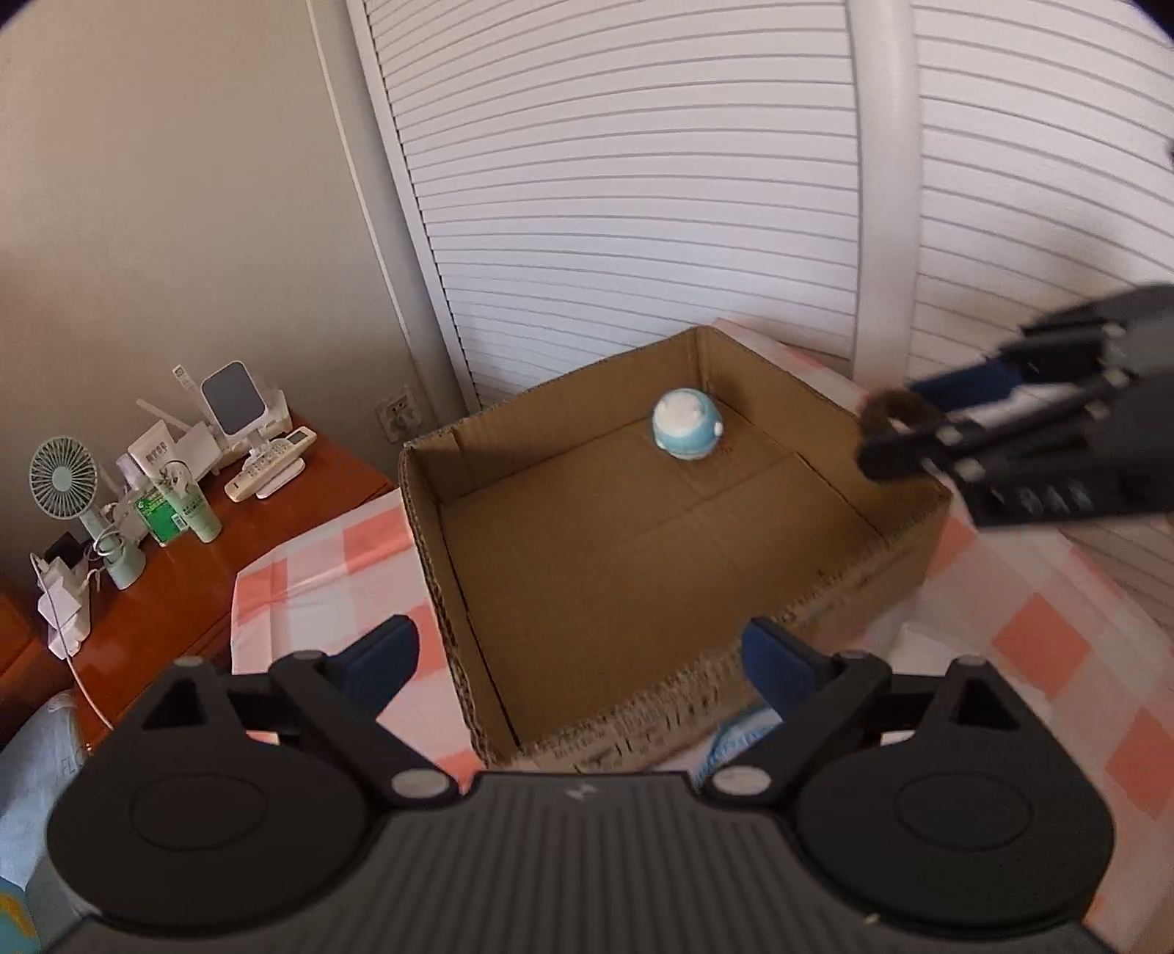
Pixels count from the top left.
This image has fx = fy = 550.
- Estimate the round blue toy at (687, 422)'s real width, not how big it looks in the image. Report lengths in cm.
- It measures about 4.8 centimetres.
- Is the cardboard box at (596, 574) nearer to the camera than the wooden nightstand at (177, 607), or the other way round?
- The cardboard box, I think.
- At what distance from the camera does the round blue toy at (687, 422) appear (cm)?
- About 34.7 centimetres from the camera.
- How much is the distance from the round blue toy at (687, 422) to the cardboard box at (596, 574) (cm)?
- Roughly 11.3 centimetres in a straight line.
